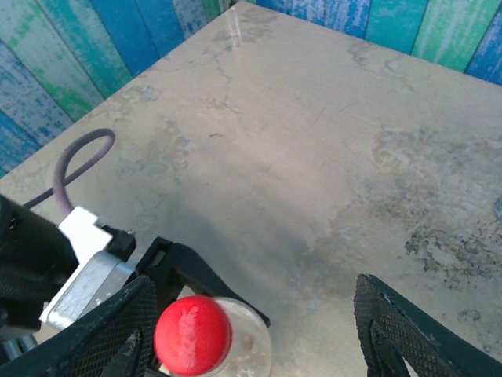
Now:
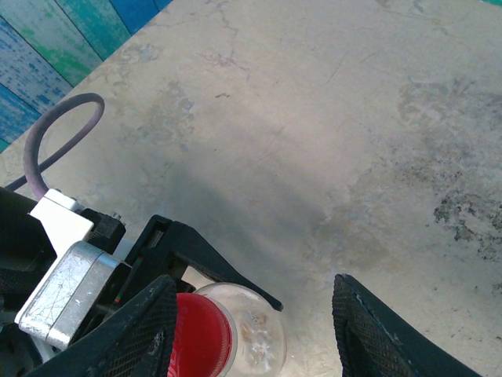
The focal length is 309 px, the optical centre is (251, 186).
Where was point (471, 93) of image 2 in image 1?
[434, 142]
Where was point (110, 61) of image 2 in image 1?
[112, 100]
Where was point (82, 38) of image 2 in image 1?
[87, 78]
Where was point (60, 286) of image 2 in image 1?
[84, 287]
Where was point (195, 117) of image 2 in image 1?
[190, 153]
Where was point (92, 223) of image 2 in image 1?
[112, 236]
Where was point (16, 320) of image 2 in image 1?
[43, 316]
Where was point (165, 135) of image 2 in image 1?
[160, 169]
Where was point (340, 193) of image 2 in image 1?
[321, 226]
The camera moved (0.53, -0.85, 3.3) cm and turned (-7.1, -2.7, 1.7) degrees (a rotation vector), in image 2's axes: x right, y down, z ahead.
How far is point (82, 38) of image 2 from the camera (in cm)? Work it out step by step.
Same point in image 1: (87, 78)
Lens distortion: small
Corrected for the turn = (87, 78) rotated by (7.1, 2.7, -1.7) degrees = (94, 41)
Shift in x = 94 − 82 = 12 px
Pixels from centre = 94 − 251 = -157 px
Depth = (focal length × move right − pixels from centre × move ahead) / shift = (309 × 0.53 − (-157) × 3.3) / 12 = (163.77 − (-518.1)) / 12 = 681.87 / 12 = 56.8 cm
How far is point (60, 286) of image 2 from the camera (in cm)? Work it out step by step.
Same point in image 1: (84, 287)
Lens distortion: small
Corrected for the turn = (84, 287) rotated by (7.1, 2.7, -1.7) degrees = (110, 249)
Shift in x = 110 − 60 = 50 px
Pixels from centre = 110 − 251 = -141 px
Depth = (focal length × move right − pixels from centre × move ahead) / shift = (309 × 0.53 − (-141) × 3.3) / 50 = (163.77 − (-465.3)) / 50 = 629.07 / 50 = 12.6 cm
